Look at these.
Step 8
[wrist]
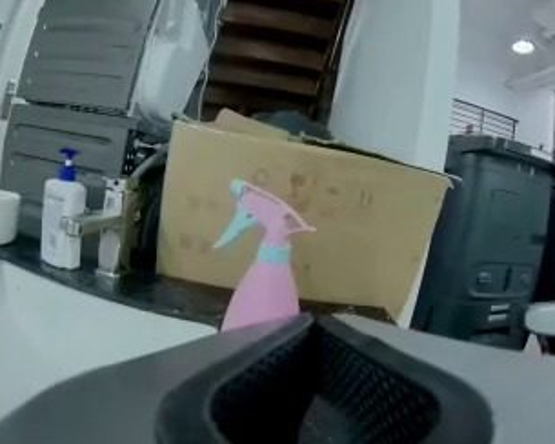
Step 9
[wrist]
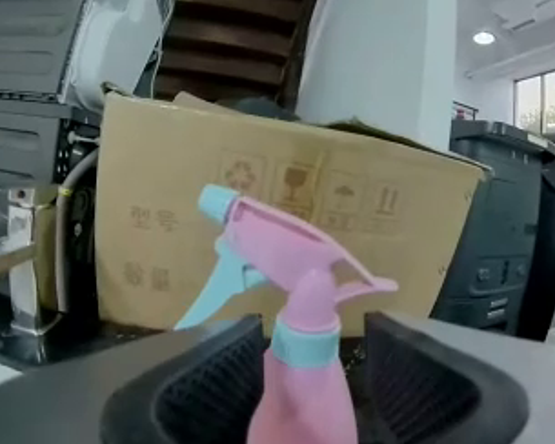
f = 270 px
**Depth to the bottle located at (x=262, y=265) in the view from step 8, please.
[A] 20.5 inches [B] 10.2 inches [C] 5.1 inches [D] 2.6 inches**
[B] 10.2 inches

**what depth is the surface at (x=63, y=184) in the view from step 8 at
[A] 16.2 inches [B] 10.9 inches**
[A] 16.2 inches

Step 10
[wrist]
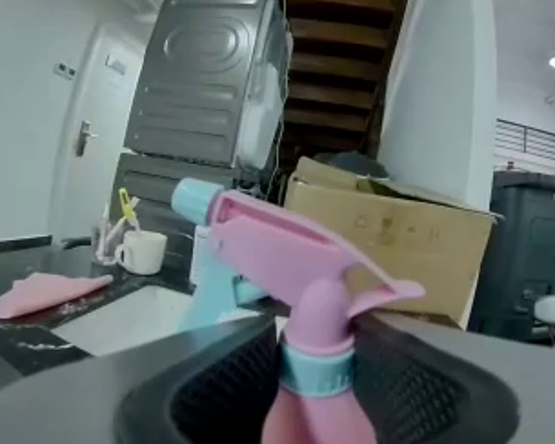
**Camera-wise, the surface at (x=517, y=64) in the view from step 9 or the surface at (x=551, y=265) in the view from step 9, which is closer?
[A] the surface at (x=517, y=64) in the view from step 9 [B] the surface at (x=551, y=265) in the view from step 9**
[B] the surface at (x=551, y=265) in the view from step 9

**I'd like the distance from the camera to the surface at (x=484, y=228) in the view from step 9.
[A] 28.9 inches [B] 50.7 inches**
[A] 28.9 inches

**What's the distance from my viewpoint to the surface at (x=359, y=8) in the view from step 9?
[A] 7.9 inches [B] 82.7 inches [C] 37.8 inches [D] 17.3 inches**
[C] 37.8 inches

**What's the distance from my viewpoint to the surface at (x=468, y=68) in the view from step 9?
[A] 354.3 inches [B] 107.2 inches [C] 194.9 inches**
[C] 194.9 inches

